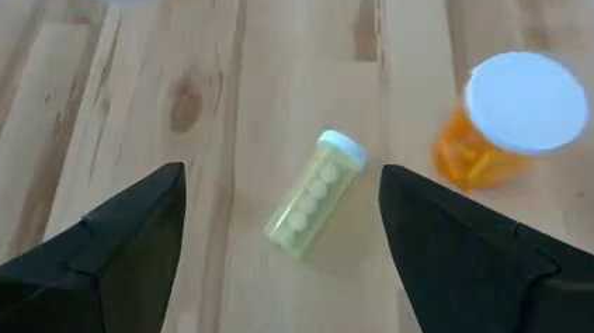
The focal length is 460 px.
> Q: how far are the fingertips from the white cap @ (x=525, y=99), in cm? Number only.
12.8
